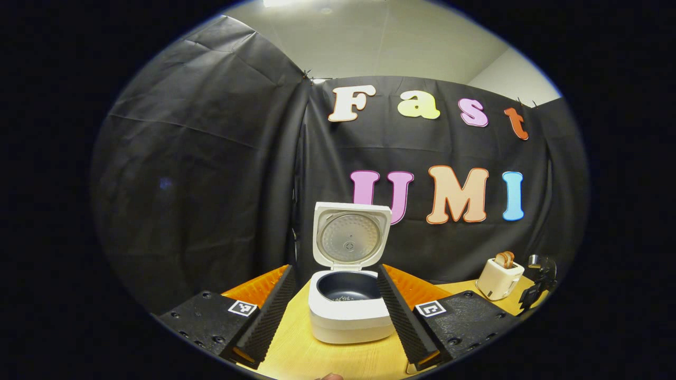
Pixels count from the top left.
Query: How far would I have to move to get from the white rice cooker near (x=346, y=316) to the spot at pixel (x=195, y=227) in a straight line? Measure in cm.
Result: 46.1 centimeters
Query: Measure how far the spot at pixel (x=219, y=132) and the spot at pixel (x=418, y=269) are from each other. Measure in cm.
Result: 103.5 centimeters
Query: Is the spot at pixel (x=422, y=152) or is the spot at pixel (x=195, y=227) the farther one from the camera?
Result: The spot at pixel (x=422, y=152)
Query: Kindly provide the distance between the spot at pixel (x=218, y=152) and the spot at pixel (x=451, y=177). Measure in cm.
Result: 90.2 centimeters
Query: Given the spot at pixel (x=219, y=132) and the white rice cooker near (x=346, y=316), return the one closer to the camera.
Result: The white rice cooker near (x=346, y=316)
Query: Tell me: the spot at pixel (x=233, y=194) or the spot at pixel (x=451, y=177), which is nearer the camera?
Result: The spot at pixel (x=233, y=194)
Query: Now find how far the spot at pixel (x=422, y=152) is from the spot at pixel (x=233, y=194). Measure in cm.
Result: 80.6 centimeters
